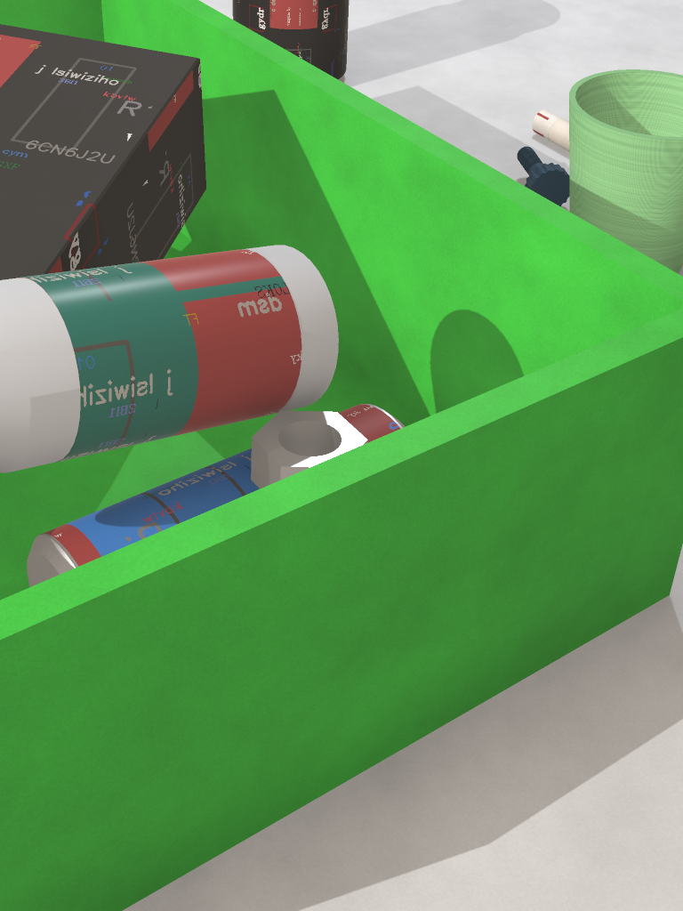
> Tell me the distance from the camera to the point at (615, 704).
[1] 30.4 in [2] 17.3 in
[2]
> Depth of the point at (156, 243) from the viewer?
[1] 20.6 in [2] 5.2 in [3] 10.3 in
[1]
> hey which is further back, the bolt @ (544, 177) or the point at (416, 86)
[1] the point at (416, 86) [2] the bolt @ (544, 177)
[1]
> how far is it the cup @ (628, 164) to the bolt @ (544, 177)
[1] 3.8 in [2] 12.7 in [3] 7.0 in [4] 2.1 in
[1]
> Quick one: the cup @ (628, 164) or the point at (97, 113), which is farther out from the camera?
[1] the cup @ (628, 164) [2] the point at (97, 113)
[1]
